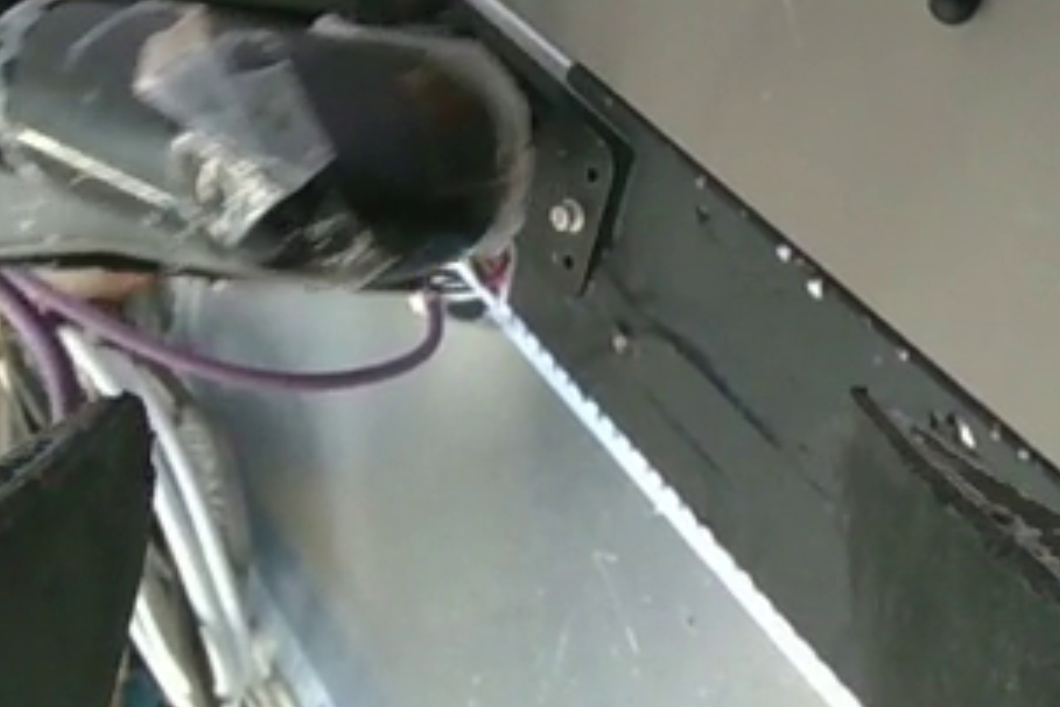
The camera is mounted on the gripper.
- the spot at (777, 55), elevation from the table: 0.0 in.
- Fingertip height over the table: 9.4 in.
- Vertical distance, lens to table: 12.4 in.
